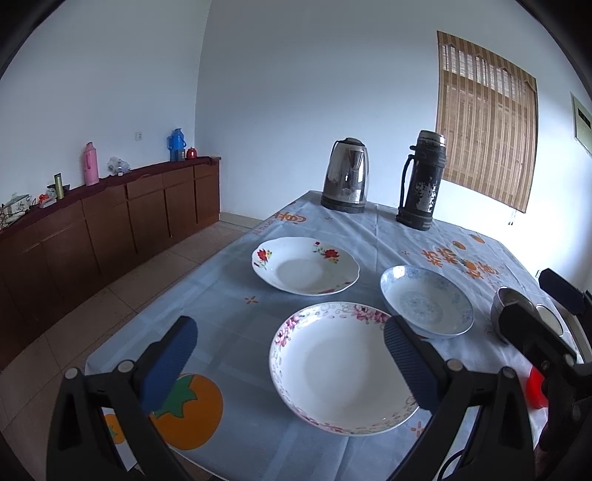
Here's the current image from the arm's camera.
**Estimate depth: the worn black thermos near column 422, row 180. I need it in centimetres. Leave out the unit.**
60.2

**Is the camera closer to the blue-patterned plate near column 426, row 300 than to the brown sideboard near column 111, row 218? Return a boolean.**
true

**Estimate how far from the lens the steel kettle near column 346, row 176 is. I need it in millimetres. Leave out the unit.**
695

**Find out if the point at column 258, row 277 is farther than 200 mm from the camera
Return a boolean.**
true

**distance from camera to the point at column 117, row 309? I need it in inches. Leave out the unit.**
47.8

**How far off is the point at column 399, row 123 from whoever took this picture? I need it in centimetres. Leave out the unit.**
152.3

